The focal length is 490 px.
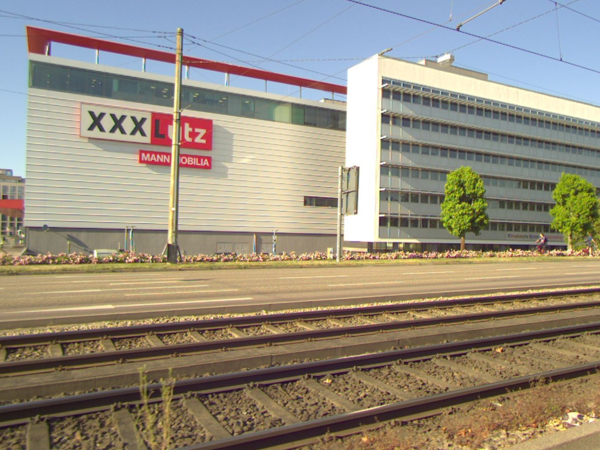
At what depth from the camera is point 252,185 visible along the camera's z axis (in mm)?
76324

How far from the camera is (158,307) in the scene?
9.07m

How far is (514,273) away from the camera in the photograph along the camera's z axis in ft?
60.9

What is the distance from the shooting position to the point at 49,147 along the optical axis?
6321 centimetres

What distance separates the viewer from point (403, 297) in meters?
11.4

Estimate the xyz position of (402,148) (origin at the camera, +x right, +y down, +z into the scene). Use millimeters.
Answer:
(14462, -10367, 68877)

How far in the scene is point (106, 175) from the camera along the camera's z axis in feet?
218

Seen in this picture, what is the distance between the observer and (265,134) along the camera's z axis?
3049 inches

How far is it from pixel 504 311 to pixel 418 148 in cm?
6328

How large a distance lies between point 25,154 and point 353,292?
207 ft

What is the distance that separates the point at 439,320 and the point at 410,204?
206 feet

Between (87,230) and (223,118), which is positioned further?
(223,118)

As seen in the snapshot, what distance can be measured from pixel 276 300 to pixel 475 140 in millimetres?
72288

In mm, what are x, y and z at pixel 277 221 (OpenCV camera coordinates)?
(-3514, -647, 78467)

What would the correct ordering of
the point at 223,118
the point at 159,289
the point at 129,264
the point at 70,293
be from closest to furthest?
the point at 70,293
the point at 159,289
the point at 129,264
the point at 223,118

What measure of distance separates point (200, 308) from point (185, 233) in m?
64.1

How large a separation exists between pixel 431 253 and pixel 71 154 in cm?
5176

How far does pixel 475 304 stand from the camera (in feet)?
35.1

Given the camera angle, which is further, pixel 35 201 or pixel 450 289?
pixel 35 201

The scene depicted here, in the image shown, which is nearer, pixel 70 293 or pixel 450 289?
pixel 70 293

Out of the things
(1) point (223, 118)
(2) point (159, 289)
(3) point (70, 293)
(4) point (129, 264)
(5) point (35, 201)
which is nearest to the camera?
(3) point (70, 293)

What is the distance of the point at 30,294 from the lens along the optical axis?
1127cm

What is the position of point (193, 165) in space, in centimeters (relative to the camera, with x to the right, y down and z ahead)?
(-1569, -852, 7209)
